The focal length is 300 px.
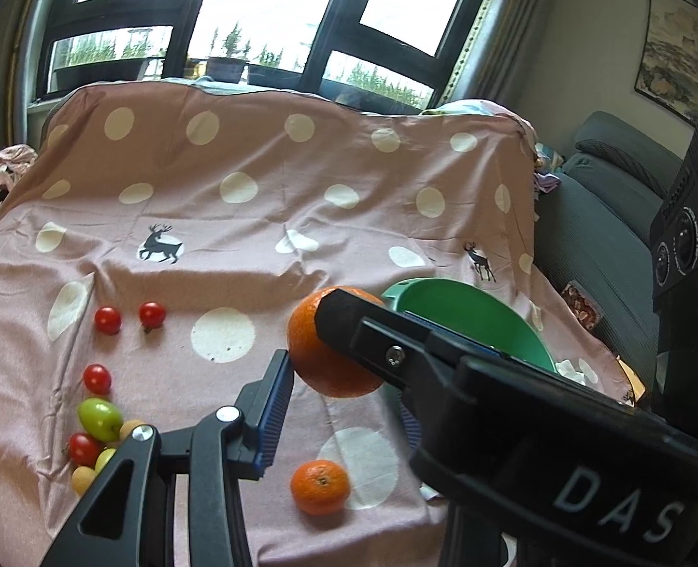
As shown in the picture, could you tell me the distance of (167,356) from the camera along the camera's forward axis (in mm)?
236

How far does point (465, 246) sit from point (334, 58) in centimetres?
102.4

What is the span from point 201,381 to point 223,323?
2.91 inches

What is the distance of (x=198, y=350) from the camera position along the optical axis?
255 mm

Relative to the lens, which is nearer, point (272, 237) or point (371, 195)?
point (272, 237)

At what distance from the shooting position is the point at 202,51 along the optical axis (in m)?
0.81

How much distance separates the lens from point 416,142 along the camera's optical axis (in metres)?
0.62

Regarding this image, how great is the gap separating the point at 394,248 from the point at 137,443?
19.29 inches

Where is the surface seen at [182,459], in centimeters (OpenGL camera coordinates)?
(-4.4, -4.7, -5.9)

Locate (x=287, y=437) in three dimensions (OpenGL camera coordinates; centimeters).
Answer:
(-5.1, -12.7, -21.7)

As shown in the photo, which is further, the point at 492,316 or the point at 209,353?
the point at 492,316

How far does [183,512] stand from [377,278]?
34.6 centimetres

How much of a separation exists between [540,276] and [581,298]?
126 millimetres

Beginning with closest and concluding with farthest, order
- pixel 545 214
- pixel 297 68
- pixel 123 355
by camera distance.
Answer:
pixel 123 355 → pixel 545 214 → pixel 297 68

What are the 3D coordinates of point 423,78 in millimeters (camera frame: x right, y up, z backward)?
(359, 986, -1149)

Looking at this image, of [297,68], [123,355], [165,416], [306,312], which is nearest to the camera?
[306,312]

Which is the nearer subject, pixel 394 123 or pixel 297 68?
pixel 394 123

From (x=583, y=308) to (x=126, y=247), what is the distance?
870mm

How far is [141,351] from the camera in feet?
0.75

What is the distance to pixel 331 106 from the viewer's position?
0.58m

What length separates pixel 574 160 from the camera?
2.545 feet

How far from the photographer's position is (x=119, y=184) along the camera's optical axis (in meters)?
0.40

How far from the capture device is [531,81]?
0.97m
